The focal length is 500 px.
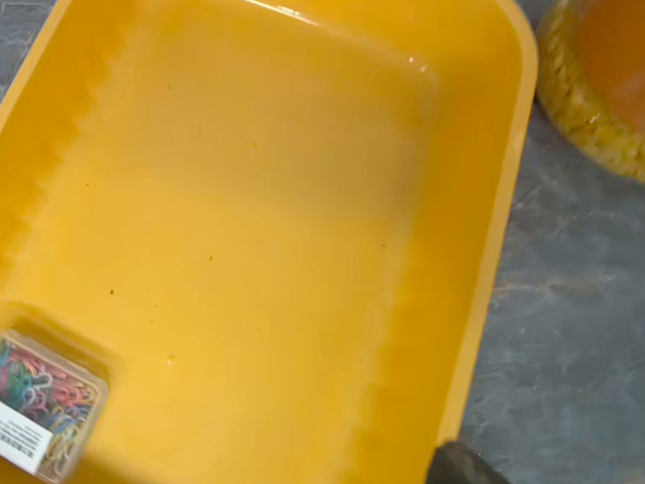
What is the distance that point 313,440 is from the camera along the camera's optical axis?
0.298m

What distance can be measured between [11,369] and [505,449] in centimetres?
27.3

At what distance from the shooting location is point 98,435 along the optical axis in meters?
0.267

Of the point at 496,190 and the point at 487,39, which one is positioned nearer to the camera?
the point at 496,190

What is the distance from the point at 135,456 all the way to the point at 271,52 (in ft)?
0.801

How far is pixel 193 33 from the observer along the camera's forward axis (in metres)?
0.317

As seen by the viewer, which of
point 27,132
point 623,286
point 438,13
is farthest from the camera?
point 623,286

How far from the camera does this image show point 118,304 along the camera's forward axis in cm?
28.0

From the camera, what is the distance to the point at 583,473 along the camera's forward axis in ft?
1.097

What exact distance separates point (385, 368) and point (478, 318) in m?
0.068

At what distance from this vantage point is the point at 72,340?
10.64 inches

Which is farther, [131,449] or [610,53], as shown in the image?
[610,53]

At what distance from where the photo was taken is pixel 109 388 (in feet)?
0.889

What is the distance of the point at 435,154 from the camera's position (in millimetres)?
336

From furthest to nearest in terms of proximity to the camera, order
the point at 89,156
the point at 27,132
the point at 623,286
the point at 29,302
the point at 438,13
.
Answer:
the point at 623,286 → the point at 438,13 → the point at 89,156 → the point at 29,302 → the point at 27,132

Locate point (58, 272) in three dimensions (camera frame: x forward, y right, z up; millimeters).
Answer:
(274, -157, -18)

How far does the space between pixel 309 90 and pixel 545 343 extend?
19.4cm

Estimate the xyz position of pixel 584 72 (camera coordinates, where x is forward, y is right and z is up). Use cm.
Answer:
(32.9, 14.1, 9.2)

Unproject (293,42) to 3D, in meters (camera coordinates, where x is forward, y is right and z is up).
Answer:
(0.331, -0.020, 0.124)

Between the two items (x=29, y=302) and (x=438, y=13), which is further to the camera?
(x=438, y=13)

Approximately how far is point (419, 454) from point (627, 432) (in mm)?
154

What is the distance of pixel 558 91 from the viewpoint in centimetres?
34.7

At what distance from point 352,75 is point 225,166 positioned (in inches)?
4.01
